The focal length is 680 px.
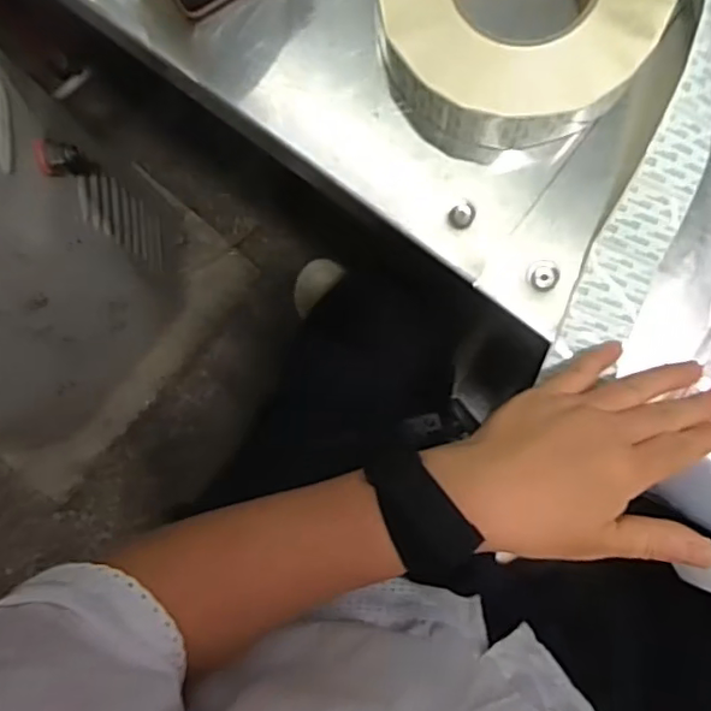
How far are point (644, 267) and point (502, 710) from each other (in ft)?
0.812

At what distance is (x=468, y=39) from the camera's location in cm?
36.6

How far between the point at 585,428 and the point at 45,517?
108.1cm

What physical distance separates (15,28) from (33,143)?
1.702 feet

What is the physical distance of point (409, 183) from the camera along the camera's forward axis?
40.4cm

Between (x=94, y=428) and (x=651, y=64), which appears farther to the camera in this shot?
(x=94, y=428)

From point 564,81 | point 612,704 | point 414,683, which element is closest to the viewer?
point 414,683

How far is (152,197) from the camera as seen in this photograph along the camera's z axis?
3.636 ft

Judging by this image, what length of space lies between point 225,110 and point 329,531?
261 millimetres

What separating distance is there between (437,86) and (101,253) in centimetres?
55.4

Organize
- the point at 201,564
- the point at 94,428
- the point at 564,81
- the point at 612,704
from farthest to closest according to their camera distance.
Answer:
1. the point at 94,428
2. the point at 612,704
3. the point at 564,81
4. the point at 201,564

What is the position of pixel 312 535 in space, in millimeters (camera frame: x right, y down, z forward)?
(-21, 86, 316)

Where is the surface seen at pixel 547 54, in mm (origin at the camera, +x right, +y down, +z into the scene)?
(100, -156, 361)

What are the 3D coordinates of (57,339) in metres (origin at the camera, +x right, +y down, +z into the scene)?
(-0.373, -0.019, 0.844)

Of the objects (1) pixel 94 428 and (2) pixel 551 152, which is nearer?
(2) pixel 551 152

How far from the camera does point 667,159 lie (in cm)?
36.4

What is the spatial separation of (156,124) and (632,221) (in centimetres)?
101.9

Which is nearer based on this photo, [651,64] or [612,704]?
[651,64]

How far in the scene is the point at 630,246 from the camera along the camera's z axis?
384mm

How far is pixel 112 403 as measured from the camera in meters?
1.101

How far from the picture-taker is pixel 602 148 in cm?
39.9

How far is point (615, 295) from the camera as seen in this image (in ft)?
1.266

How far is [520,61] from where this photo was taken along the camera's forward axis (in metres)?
0.363
